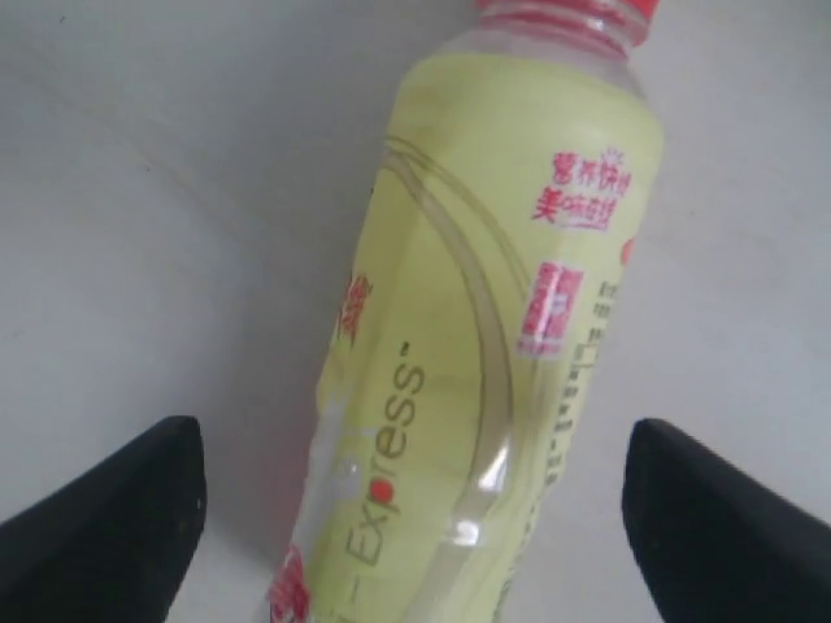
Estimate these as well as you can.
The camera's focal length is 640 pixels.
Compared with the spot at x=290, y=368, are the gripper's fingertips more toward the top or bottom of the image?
Bottom
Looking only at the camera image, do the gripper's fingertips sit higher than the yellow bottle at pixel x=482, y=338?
No
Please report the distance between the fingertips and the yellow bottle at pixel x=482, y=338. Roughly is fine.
About 3 cm
